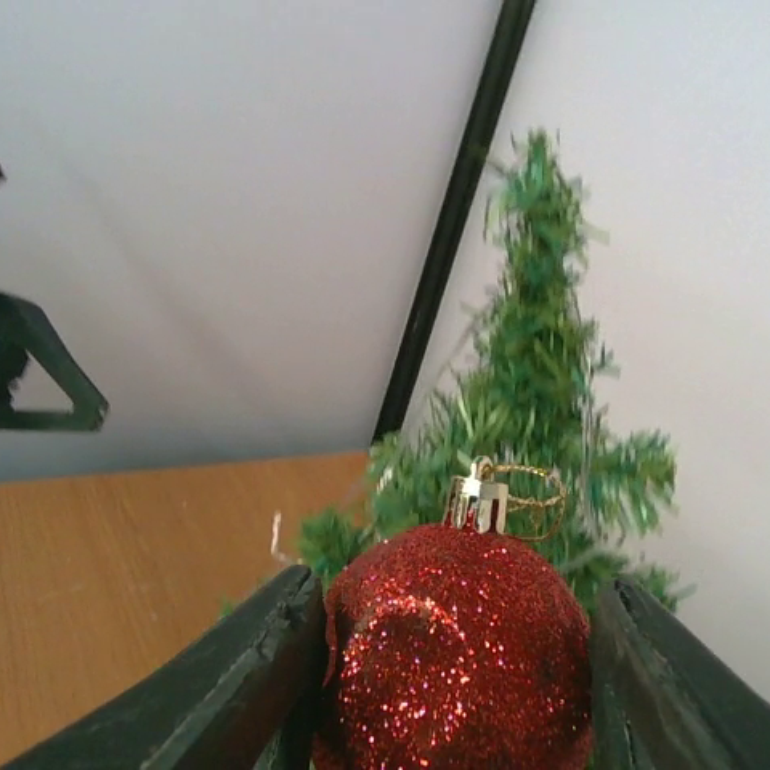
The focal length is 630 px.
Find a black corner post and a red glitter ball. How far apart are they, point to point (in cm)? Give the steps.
Black corner post: pixel (469, 156), depth ≈ 82.4 cm
Red glitter ball: pixel (459, 634), depth ≈ 8.3 cm
Difference across the image ≈ 33.1 cm
Depth difference = 82.4 - 8.3 = 74.1 cm
Total distance = √(difference across the image² + depth difference²) = √(33.1² + 74.1²) = 81.2 cm
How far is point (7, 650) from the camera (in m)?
0.49
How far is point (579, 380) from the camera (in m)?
0.22
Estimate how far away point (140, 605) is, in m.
0.56
